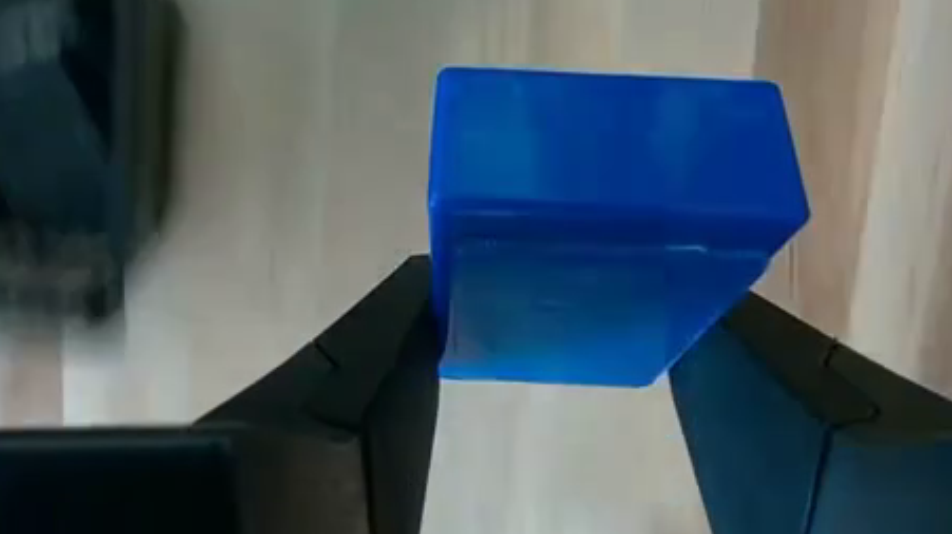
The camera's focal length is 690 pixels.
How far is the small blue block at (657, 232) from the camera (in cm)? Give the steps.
Physical size ≈ 3.3 cm
Opposite edges: (432, 222), (790, 238)
Apparent size = √((790 − 432)² + (238 − 222)²) = 358 px
Distance = focal length × physical size ÷ apparent size = 690 × 3.3 ÷ 358 = 6.4 cm
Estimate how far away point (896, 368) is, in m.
0.229
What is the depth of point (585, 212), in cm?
6.0
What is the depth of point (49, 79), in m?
0.189
